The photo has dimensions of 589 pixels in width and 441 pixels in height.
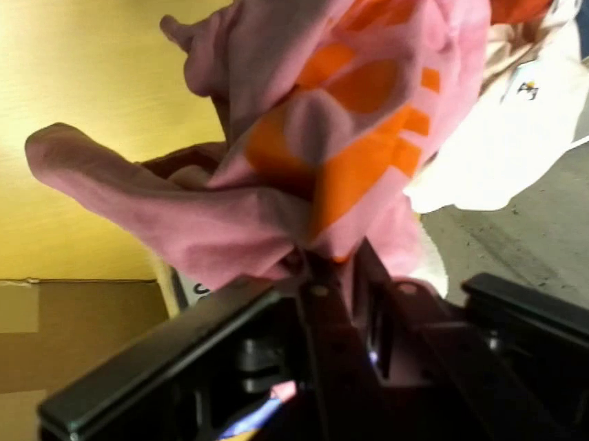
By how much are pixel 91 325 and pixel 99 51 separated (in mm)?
310

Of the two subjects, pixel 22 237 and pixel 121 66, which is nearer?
pixel 121 66

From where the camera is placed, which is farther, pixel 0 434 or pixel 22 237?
pixel 22 237

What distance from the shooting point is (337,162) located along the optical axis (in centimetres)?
14.8

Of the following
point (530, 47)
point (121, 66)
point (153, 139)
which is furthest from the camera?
point (153, 139)

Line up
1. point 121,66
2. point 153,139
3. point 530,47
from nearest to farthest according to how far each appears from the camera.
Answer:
point 530,47 → point 121,66 → point 153,139

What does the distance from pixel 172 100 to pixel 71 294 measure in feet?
0.901

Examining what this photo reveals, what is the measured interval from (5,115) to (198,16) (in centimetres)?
21.6

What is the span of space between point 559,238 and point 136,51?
0.719 m

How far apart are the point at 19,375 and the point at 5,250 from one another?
5.95 inches

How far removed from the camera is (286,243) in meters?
0.157

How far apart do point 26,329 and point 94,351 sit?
8.0 cm

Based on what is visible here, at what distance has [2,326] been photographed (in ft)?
1.757

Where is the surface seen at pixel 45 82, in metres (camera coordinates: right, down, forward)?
(-0.245, -0.136, 0.479)

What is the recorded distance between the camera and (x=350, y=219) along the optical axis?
0.148 metres

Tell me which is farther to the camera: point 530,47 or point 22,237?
point 22,237

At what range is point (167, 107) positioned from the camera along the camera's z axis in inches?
21.36

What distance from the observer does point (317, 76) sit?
164mm

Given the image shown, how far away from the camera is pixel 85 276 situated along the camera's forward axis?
62.7cm

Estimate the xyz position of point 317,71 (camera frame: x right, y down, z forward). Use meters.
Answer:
(0.007, -0.048, 0.164)

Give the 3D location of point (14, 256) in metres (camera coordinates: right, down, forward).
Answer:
(-0.330, 0.042, 0.570)

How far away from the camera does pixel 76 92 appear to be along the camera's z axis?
497mm

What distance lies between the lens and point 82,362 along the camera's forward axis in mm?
530
